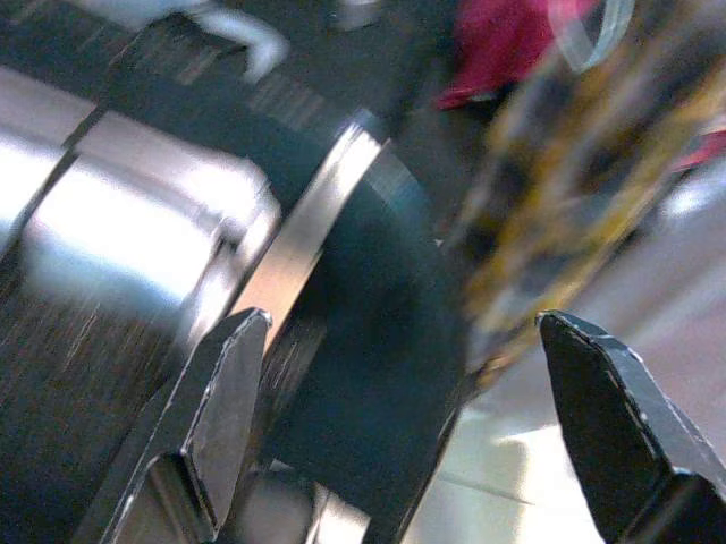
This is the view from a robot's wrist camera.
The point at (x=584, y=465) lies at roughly 9 cm from the camera.
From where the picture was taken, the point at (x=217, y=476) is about 8 cm away.
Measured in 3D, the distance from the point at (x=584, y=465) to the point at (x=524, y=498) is 90 cm.
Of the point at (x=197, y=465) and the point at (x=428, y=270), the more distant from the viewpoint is the point at (x=428, y=270).
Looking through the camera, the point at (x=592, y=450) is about 8 cm away.
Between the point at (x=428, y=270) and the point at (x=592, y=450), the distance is 18 cm.
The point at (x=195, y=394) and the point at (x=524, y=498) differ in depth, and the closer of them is the point at (x=195, y=394).
